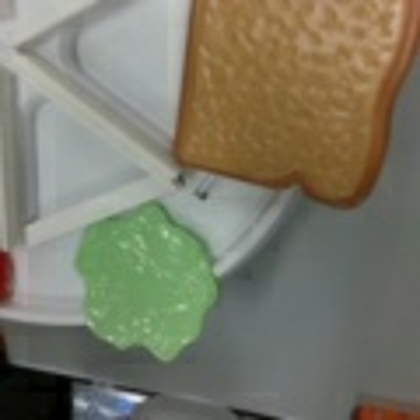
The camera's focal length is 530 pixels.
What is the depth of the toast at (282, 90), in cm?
19.9
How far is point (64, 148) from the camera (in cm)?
24.1
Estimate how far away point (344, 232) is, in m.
0.320
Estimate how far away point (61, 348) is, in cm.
39.2
